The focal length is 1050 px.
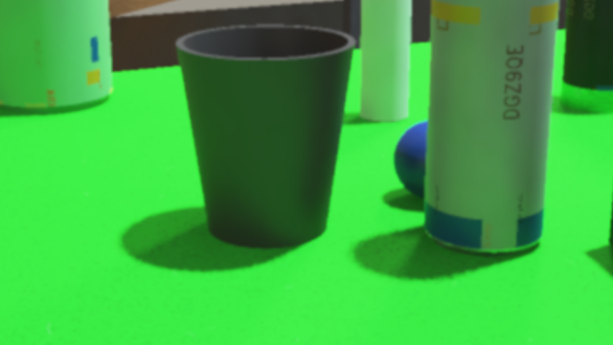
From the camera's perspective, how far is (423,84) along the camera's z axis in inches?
30.30

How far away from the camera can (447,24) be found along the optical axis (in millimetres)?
438

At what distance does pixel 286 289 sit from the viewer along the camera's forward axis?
0.43 meters

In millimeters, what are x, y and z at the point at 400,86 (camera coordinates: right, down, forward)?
(60, -55, 666)

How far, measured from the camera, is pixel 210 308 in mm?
412

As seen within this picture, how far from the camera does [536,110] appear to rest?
44.4 centimetres

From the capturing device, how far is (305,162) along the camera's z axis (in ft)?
1.50

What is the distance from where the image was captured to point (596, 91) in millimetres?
689

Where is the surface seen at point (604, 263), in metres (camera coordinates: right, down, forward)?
(0.127, 0.039, 0.457)

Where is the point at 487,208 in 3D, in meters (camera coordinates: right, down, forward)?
(0.077, 0.015, 0.452)

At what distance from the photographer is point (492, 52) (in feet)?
1.41

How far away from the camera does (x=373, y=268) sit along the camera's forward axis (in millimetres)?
451
